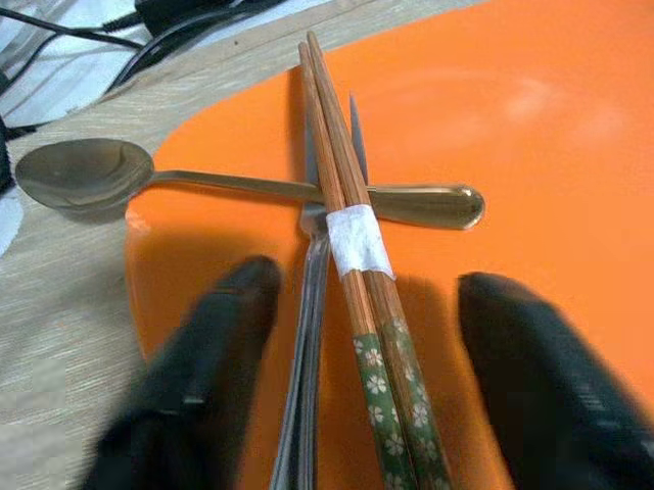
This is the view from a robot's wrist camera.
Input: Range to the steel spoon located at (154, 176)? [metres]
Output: 0.173 metres
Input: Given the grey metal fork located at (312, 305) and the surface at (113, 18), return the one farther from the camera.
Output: The surface at (113, 18)
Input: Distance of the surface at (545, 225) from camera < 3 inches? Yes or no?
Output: No
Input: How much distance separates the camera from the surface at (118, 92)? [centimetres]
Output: 26.3 centimetres
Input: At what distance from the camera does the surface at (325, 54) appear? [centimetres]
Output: 21.3 centimetres
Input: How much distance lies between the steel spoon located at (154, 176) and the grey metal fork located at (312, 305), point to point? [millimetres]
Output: 100 millimetres
